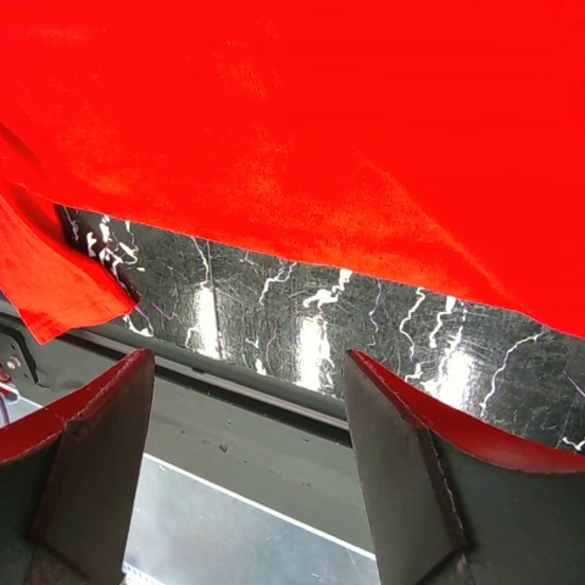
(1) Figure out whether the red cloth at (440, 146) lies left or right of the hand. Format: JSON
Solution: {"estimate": "right"}
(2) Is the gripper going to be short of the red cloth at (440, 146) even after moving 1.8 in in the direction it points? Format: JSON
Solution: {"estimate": true}
